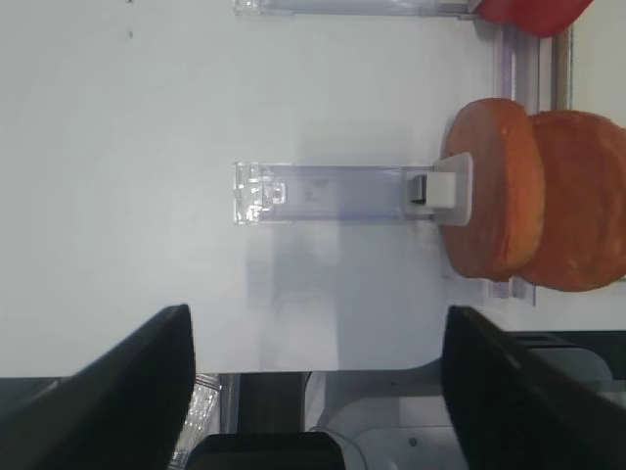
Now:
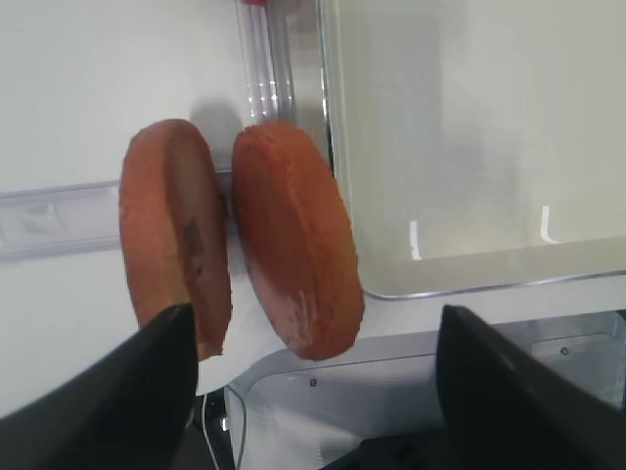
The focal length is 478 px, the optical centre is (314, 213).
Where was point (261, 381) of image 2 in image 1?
[362, 435]
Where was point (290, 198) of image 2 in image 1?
[605, 147]
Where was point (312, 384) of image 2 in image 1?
[413, 444]
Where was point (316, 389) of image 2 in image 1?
[416, 448]
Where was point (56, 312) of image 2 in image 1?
[312, 272]
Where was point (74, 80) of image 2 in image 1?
[370, 89]
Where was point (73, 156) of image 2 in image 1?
[356, 144]
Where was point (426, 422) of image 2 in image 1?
out of view
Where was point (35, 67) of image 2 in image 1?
[344, 76]
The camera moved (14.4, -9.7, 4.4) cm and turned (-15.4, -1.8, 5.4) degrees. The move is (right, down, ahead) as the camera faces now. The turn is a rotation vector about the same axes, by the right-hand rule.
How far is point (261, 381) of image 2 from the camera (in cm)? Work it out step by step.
Match in image 1: (362, 435)
Lens distortion: small
Corrected for the turn = (362, 435) rotated by (15.4, 1.8, -5.4) degrees = (386, 288)
Disparity in x = 386 - 261 = 125 px
Pixels from centre = 386 - 314 = 72 px
Depth = (focal length × move right - pixels from centre × move ahead) / disparity = (478 × 14.4 - 72 × 4.4) / 125 = (6883.2 - 316.8) / 125 = 6566.4 / 125 = 52.5 cm
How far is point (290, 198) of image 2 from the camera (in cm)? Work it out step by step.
Match in image 1: (605, 147)
Lens distortion: small
Corrected for the turn = (605, 147) rotated by (15.4, 1.8, -5.4) degrees = (638, -27)
Disparity in x = 638 - 290 = 348 px
Pixels from centre = 638 - 314 = 324 px
Depth = (focal length × move right - pixels from centre × move ahead) / disparity = (478 × 14.4 - 324 × 4.4) / 348 = (6883.2 - 1425.6) / 348 = 5457.6 / 348 = 15.7 cm
